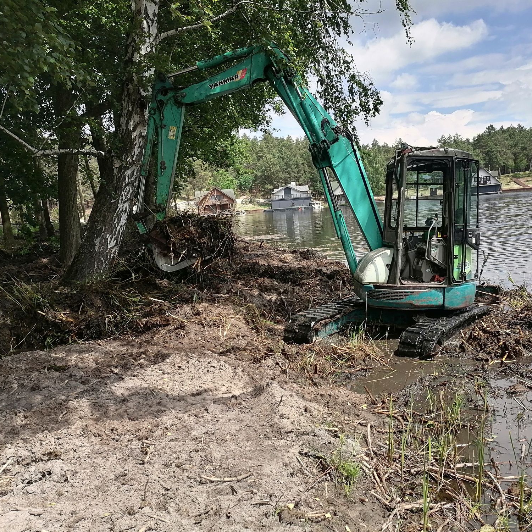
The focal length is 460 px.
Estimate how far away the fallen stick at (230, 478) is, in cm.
287.2
